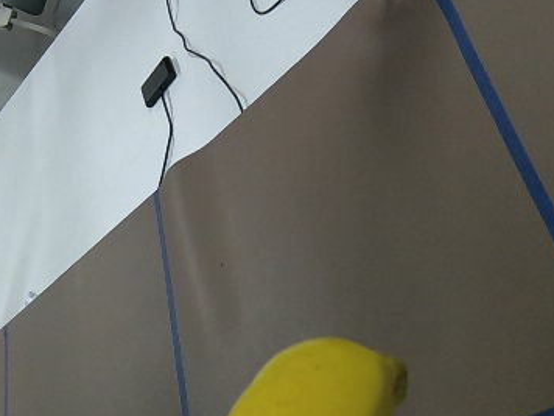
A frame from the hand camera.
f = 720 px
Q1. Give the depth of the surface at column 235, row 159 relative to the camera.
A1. 75.8 cm

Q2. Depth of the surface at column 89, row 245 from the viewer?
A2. 115.5 cm

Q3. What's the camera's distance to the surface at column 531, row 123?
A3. 52.7 cm

